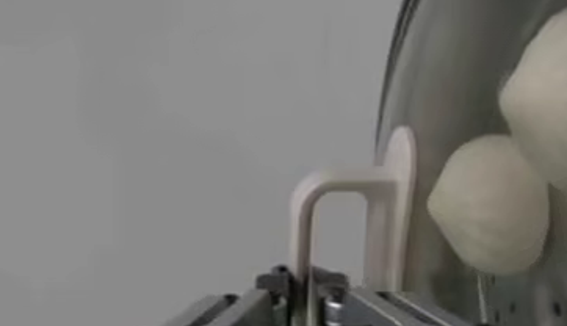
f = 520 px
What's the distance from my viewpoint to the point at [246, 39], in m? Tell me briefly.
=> Its depth is about 0.52m.
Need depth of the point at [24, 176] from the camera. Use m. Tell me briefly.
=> It's roughly 0.54m from the lens.
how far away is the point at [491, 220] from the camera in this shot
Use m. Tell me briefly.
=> About 0.27m.
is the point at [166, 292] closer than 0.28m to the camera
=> no
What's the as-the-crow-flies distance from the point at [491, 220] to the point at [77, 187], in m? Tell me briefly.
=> Around 0.43m.
